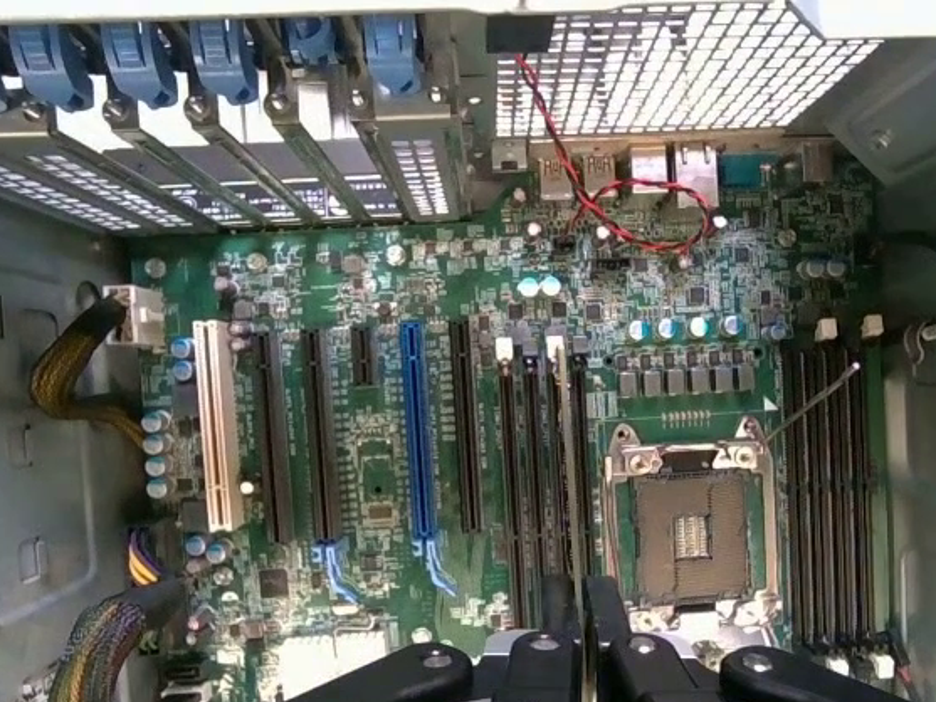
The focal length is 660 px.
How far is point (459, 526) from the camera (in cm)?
29.0
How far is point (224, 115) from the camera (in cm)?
17.5
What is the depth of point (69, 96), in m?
0.16
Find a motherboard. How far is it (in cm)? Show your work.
Position in the image: (405, 424)
Edges: (150, 478), (880, 385)
Apparent size = √((880 − 150)² + (478 − 385)²) = 736 px
True size ≈ 32.3 cm
Depth = focal length × true size / apparent size = 660 × 32.3 / 736 = 29.0 cm
